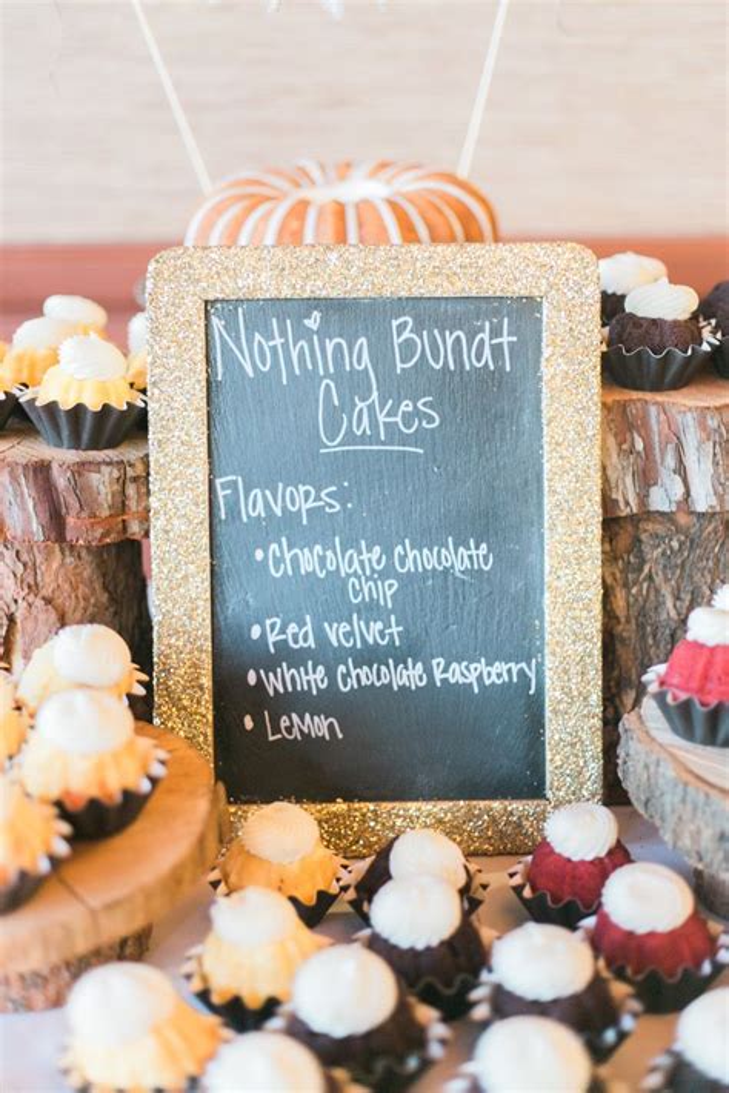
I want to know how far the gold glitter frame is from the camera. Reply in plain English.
The camera is 1031 millimeters from the gold glitter frame.
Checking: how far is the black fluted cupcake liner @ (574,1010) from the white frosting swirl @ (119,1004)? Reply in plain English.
Just about 192 millimeters.
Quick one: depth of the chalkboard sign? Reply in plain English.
About 1039 millimeters from the camera.
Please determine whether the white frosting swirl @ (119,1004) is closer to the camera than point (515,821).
yes
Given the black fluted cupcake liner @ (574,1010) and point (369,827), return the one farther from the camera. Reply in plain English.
That's point (369,827).
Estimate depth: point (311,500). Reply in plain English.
Close to 1036 millimeters.
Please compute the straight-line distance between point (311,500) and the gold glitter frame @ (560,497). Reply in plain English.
I'd say 123 millimeters.
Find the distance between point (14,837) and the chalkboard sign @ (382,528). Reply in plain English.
approx 263 millimeters
